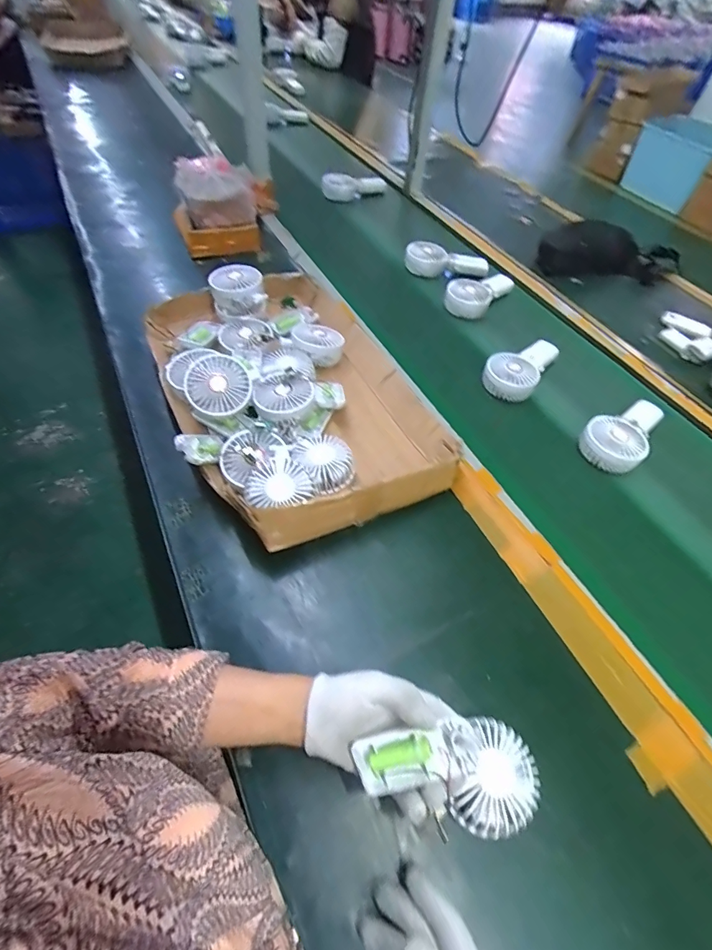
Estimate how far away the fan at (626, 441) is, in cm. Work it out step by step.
Edges: (643, 399), (612, 474)
Real span ≈ 12.8 cm
Span in the image = √((643 − 612)² + (474 − 399)²) = 81 px
Focal length ≈ 430 px
Distance = focal length × real span ÷ span in the image = 430 × 12.8 ÷ 81 = 68.0 cm
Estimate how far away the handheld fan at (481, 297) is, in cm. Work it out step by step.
Edges: (444, 296), (513, 288)
Real span ≈ 14.7 cm
Span in the image = √((513 − 444)² + (296 − 288)²) = 69 px
Distance = focal length × real span ÷ span in the image = 430 × 14.7 ÷ 69 = 91.6 cm
